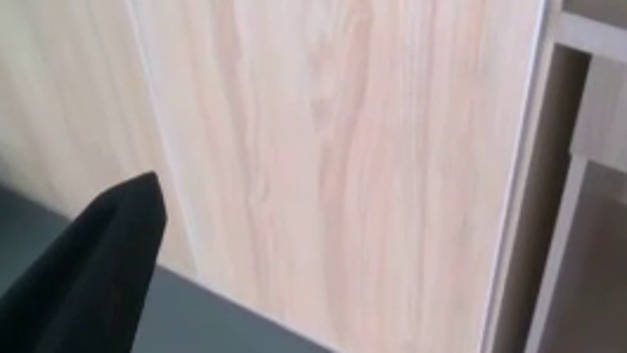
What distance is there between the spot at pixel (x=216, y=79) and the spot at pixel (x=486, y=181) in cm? 30.9 centimetres.
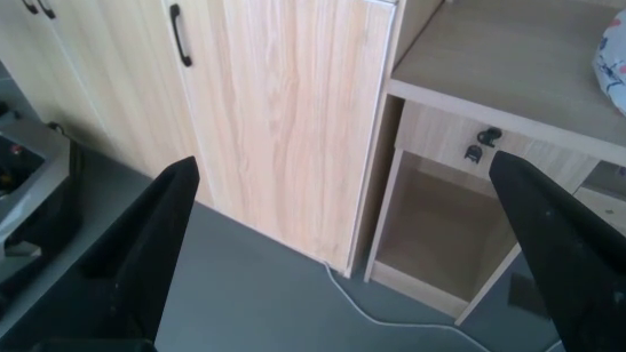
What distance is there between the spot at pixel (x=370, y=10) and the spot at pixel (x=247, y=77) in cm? 28.2 centimetres.
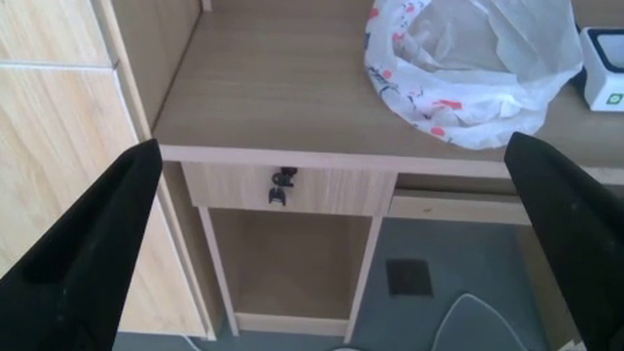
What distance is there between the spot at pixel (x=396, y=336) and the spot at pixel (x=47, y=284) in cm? 109.6 centimetres.
